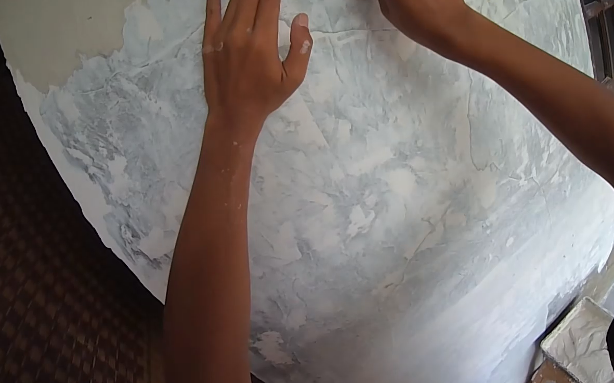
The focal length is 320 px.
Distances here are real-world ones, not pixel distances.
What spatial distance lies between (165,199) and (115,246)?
9.3cm

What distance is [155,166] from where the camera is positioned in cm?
31.4

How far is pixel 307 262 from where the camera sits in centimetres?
41.0

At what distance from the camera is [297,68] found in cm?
26.3

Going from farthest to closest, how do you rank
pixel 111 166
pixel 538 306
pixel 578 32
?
pixel 538 306 > pixel 578 32 > pixel 111 166

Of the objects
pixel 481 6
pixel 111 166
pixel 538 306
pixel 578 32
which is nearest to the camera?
pixel 111 166

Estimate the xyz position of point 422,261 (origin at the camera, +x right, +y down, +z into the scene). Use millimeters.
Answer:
(179, 113, 470)

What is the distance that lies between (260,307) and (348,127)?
0.267 meters

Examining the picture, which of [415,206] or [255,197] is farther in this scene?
[415,206]

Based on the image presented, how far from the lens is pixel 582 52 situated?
428 mm

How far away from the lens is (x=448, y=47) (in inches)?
9.56

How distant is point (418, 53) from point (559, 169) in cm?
43.8

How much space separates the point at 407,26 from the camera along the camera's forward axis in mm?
256

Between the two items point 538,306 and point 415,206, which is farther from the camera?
point 538,306

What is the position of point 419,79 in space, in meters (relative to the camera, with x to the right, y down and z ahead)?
(0.137, -0.139, 0.360)

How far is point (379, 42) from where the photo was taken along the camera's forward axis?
13.02 inches

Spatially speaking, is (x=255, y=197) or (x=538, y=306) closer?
(x=255, y=197)

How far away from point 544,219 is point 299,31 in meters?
0.634

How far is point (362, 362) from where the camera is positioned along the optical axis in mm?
522

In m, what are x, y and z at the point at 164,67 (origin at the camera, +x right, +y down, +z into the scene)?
(-0.147, -0.119, 0.280)

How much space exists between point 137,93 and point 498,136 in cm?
49.4

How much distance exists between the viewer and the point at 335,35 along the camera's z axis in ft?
1.032

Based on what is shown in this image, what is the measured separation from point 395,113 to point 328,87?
93mm
